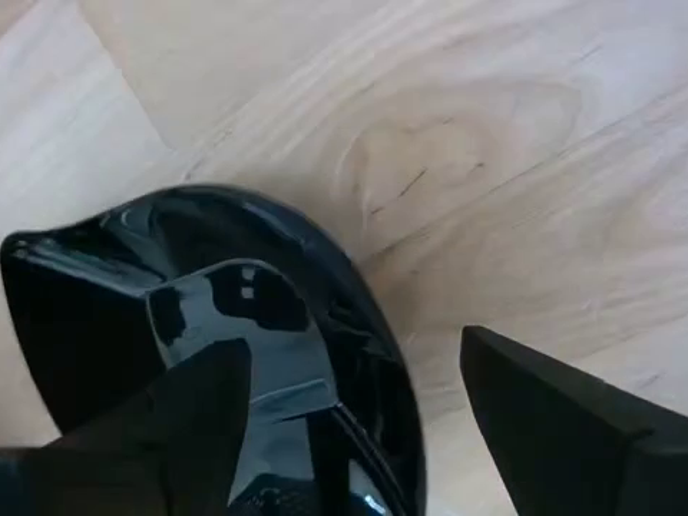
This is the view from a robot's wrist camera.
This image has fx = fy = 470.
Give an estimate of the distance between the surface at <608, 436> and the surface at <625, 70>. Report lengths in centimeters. Around 7.7 cm.
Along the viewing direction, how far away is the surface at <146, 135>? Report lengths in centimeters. Around 11.6 cm.
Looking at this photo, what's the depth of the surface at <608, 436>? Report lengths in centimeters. Around 6.3 cm.
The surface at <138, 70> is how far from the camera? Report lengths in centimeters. Around 11.2 cm.
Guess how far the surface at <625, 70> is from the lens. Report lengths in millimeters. Around 102 mm.
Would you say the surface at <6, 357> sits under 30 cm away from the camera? Yes.
